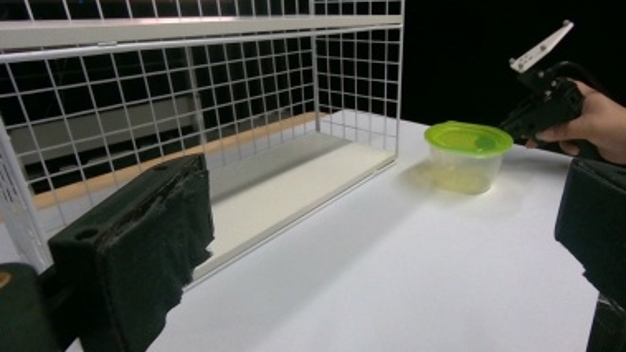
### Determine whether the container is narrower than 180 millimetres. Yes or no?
yes

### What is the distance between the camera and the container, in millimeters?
About 395 millimetres.

